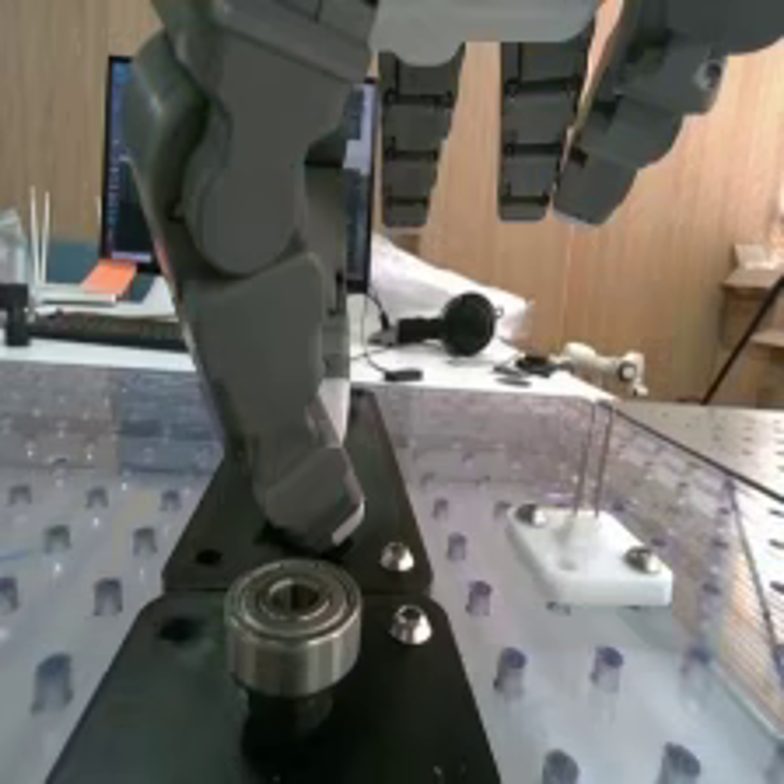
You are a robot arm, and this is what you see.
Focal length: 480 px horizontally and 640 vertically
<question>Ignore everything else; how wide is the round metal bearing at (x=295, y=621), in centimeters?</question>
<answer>2 cm.</answer>
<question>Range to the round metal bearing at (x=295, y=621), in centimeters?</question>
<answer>8 cm.</answer>
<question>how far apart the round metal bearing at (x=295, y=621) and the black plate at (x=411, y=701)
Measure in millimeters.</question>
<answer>26 mm.</answer>
